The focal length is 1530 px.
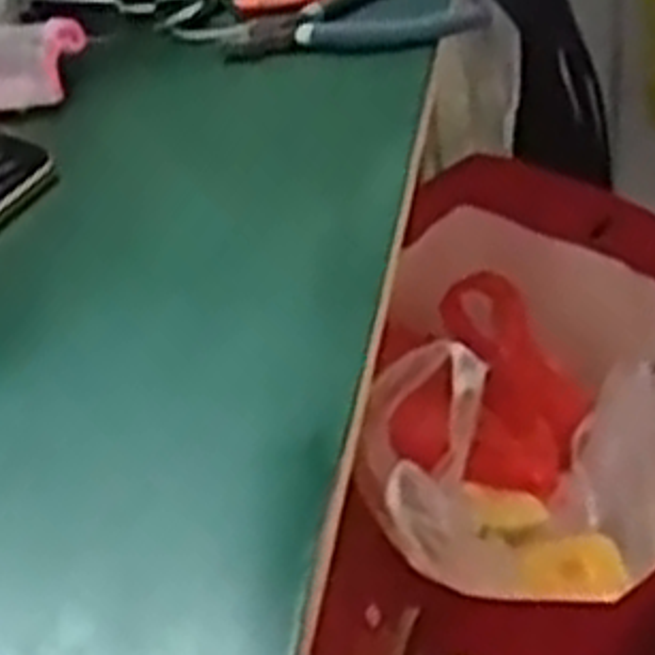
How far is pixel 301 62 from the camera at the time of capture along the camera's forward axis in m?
0.721

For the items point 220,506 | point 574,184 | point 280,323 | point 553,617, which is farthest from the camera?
point 574,184

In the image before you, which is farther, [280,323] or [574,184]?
[574,184]

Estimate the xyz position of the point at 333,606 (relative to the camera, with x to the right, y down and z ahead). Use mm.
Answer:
(3, 135, 732)

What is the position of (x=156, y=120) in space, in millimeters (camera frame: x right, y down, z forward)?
(-78, -95, 708)

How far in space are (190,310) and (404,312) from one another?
0.289m

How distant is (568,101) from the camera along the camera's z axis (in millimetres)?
870

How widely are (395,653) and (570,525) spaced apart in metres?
0.151

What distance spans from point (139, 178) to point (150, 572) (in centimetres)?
22.2

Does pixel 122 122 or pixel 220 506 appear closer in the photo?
pixel 220 506

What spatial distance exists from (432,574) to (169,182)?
0.677ft

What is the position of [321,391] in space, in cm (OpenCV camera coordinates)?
(-0.2, 2.4, 57.3)

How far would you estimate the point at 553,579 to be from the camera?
74.8cm

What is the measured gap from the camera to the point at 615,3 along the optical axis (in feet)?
3.680

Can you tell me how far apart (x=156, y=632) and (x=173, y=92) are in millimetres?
303

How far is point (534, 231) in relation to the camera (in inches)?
35.10

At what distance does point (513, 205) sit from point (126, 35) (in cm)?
26.3

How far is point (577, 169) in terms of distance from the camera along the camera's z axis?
90.2cm

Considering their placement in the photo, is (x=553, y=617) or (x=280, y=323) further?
(x=553, y=617)

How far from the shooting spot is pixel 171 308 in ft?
2.031

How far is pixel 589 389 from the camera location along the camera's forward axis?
885mm

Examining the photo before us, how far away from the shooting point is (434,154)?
95.2 centimetres

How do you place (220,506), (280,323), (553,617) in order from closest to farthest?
(220,506)
(280,323)
(553,617)
